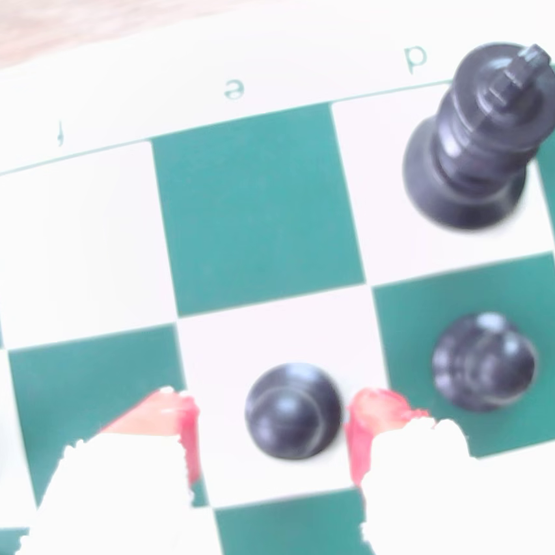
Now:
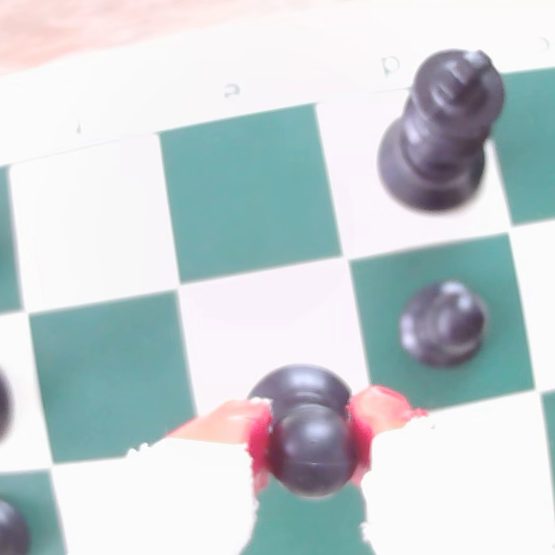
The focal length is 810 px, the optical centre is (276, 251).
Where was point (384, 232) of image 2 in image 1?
[412, 253]
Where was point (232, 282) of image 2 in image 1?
[238, 313]
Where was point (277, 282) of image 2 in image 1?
[290, 313]
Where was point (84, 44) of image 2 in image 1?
[65, 40]
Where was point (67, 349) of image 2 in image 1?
[52, 392]
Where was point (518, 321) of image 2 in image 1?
out of view
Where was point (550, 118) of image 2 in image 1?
out of view
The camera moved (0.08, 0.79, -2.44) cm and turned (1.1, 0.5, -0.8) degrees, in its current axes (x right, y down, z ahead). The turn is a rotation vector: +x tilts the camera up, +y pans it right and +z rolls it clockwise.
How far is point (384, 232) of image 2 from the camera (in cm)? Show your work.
Same point in image 1: (412, 253)
Lens distortion: small
Corrected for the turn = (412, 253) rotated by (-1.1, -0.5, 0.8) degrees = (405, 270)
Shift in y = 270 - 232 = 38 px
Pixels from centre = 270 - 251 = 19 px
Depth = (focal length * move down - pixels from centre * move ahead) / shift = (810 * 0.79 - 19 * (-2.44)) / 38 = (639.9 - (-46.36)) / 38 = 686.26 / 38 = 18.1 cm
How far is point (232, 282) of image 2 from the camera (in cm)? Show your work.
Same point in image 1: (238, 313)
Lens distortion: small
Corrected for the turn = (238, 313) rotated by (-1.1, -0.5, 0.8) degrees = (230, 328)
Shift in y = 328 - 282 = 46 px
Pixels from centre = 328 - 251 = 77 px
Depth = (focal length * move down - pixels from centre * move ahead) / shift = (810 * 0.79 - 77 * (-2.44)) / 46 = (639.9 - (-187.88)) / 46 = 827.78 / 46 = 18.0 cm
